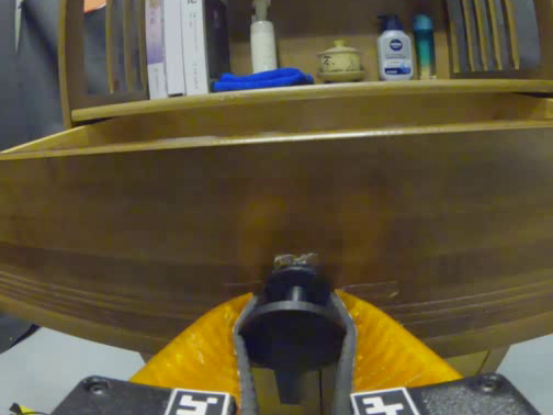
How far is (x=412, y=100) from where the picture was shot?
0.280m

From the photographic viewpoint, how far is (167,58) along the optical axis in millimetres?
476

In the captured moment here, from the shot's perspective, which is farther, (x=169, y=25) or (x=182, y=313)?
(x=169, y=25)

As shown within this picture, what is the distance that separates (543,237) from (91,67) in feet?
3.618

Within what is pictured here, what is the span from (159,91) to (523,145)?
0.506 metres

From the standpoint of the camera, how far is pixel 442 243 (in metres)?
0.145

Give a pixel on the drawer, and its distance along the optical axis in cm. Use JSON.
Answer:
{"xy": [320, 217], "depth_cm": 14.6}

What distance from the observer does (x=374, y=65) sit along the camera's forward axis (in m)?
0.568

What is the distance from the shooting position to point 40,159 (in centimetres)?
15.1

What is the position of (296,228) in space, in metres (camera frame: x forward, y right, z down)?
(0.149, 0.008, 0.010)

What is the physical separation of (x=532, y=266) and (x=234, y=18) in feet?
2.128

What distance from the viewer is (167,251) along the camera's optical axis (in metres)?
0.162

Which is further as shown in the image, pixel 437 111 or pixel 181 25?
pixel 181 25

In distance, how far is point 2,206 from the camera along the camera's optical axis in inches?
6.53

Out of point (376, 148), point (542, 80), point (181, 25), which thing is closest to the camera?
point (376, 148)

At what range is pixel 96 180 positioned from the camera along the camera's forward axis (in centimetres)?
15.1

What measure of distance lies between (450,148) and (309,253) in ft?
0.255

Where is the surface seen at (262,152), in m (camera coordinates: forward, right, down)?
(0.138, -0.006, -0.025)
